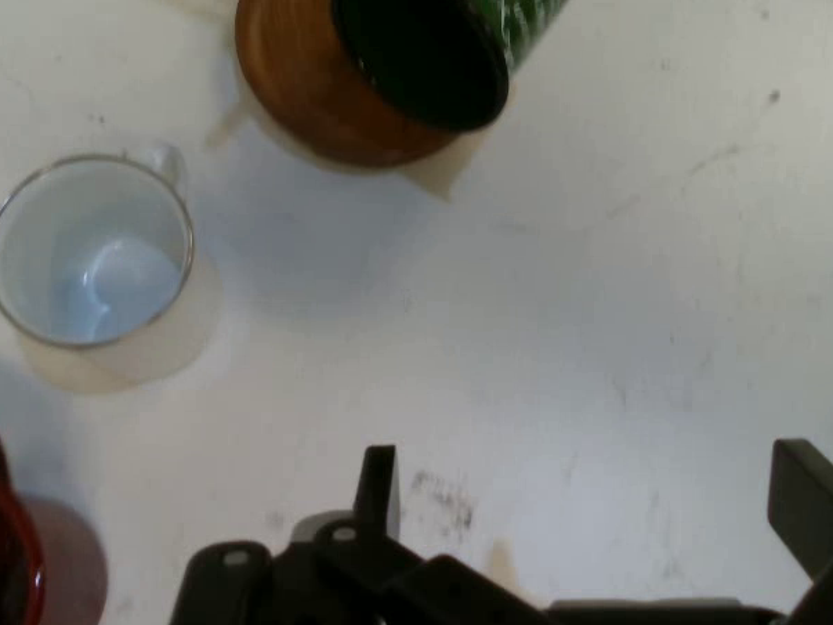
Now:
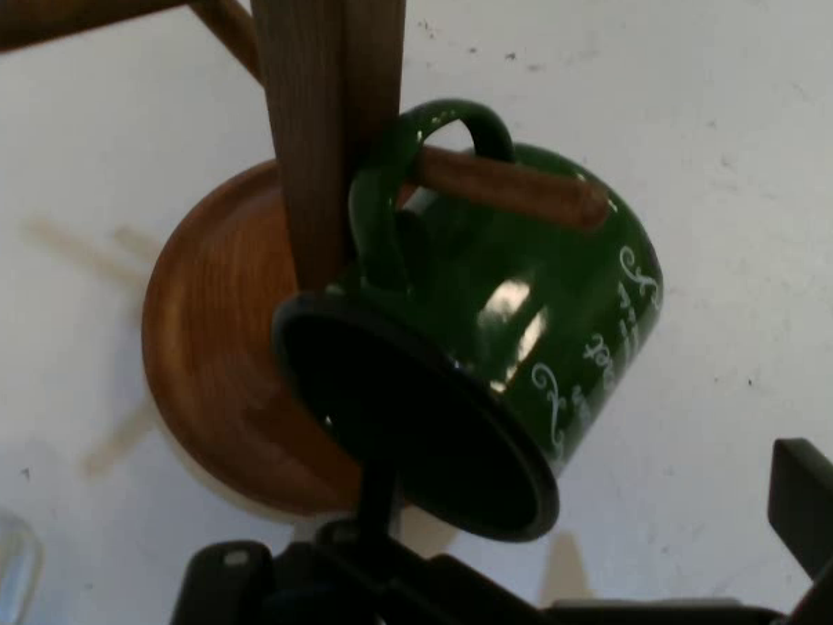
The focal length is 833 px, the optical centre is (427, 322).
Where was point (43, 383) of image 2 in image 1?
[170, 92]
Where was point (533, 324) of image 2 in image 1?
out of view
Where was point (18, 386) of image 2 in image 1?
[153, 94]
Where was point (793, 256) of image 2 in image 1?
out of view
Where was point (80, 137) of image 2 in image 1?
out of view
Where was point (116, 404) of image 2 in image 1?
[221, 103]
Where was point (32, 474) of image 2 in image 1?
[172, 150]
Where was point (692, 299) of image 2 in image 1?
[625, 13]
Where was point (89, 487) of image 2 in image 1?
[211, 156]
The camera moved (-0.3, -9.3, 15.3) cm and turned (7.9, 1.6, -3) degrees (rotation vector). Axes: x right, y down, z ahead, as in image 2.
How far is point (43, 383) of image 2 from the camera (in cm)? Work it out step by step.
Same point in image 1: (170, 92)
Lens distortion: small
With the camera's turn undone = (170, 92) rotated by (-7.9, -1.6, 3) degrees = (161, 197)
Parallax in y = 197 - 383 = -186 px
Pixels from centre = 197 - 322 = -125 px
Depth = (focal length · move down - pixels from centre · move ahead) / parallax = (833 · (-9.3) - (-125) · 15.3) / (-186) = (-7746.9 - (-1912.5)) / (-186) = -5834.4 / (-186) = 31.4 cm
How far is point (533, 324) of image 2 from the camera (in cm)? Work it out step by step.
Same point in image 1: out of view, so can't triangulate
Estimated depth ≈ 19.6 cm
